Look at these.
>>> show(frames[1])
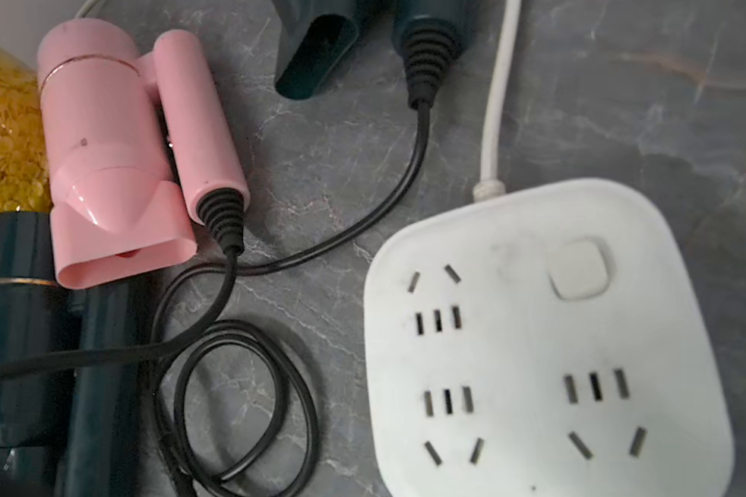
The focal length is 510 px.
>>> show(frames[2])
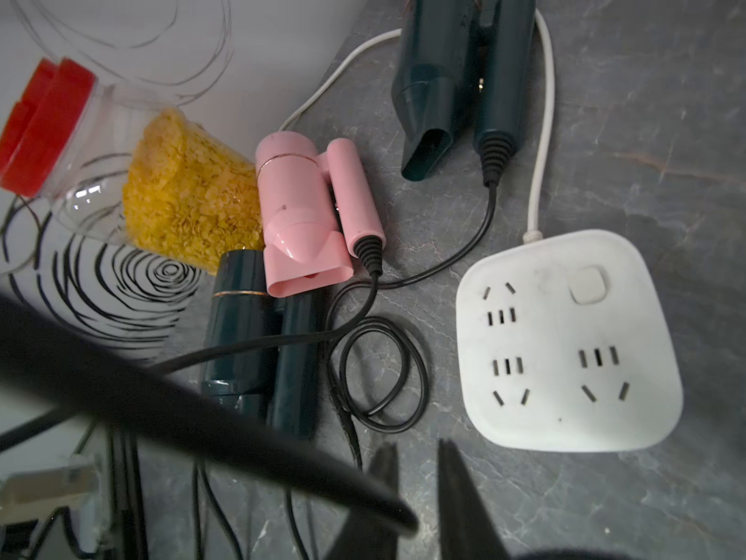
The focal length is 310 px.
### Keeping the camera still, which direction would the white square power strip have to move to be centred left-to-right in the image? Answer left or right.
Left.

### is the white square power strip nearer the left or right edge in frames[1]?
Right.

